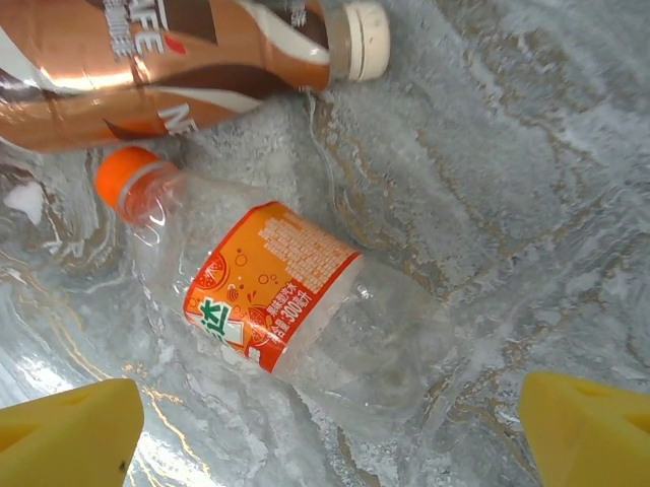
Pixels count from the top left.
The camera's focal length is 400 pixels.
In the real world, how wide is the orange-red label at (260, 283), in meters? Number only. 0.040
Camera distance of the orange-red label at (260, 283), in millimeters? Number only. 135
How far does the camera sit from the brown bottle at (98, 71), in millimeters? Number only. 141
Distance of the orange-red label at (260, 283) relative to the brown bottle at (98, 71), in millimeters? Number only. 97
